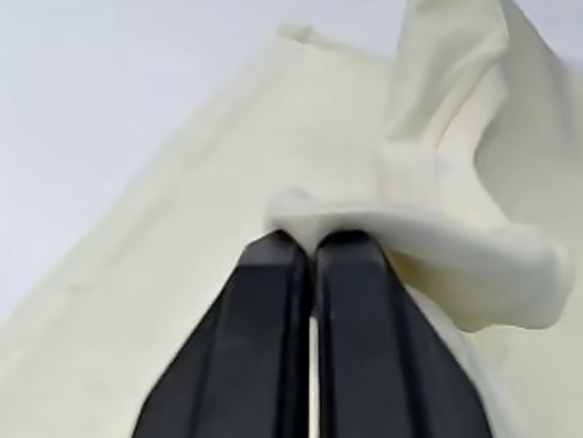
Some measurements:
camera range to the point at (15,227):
26.5 cm
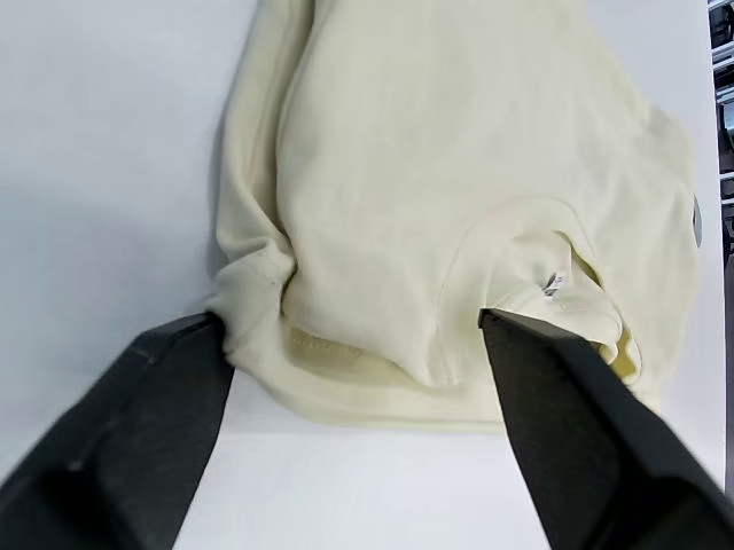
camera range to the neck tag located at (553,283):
17.3 cm
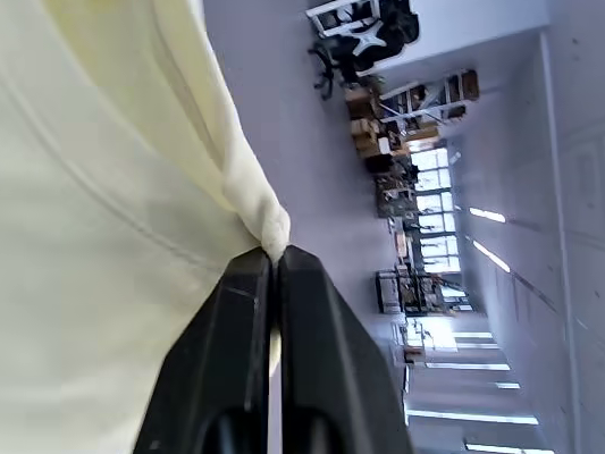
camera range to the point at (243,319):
6.3 cm
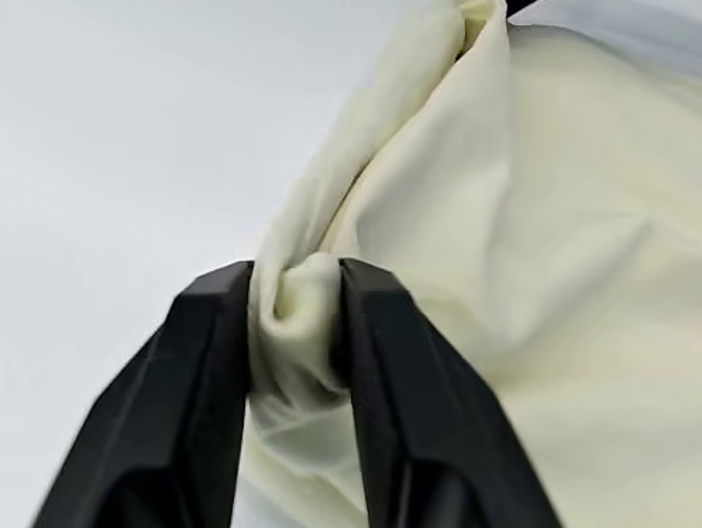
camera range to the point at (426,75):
15.1 cm
